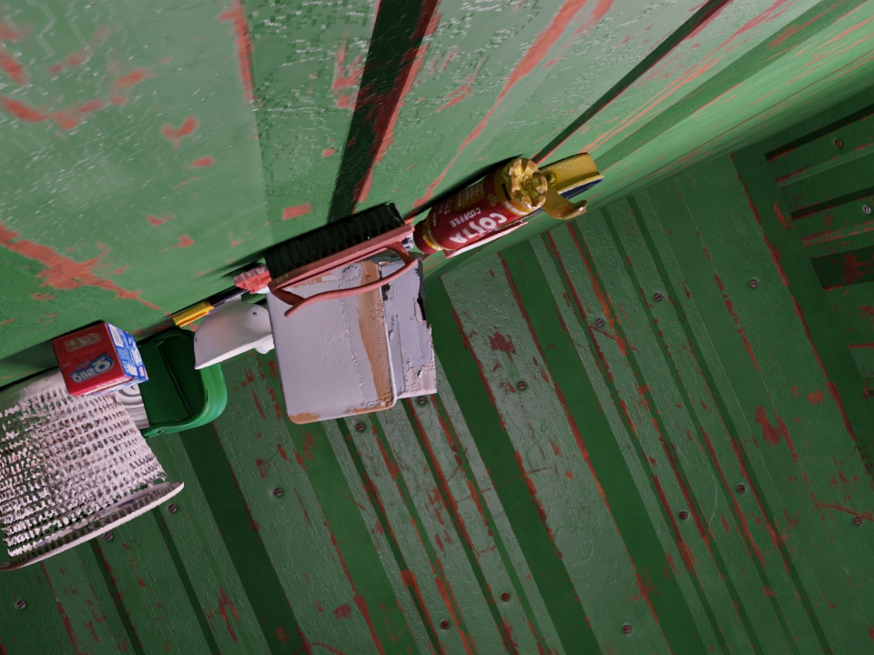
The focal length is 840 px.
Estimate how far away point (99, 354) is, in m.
0.825
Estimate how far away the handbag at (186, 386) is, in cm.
108.2
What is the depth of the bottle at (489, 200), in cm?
91.3
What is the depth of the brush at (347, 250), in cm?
79.2
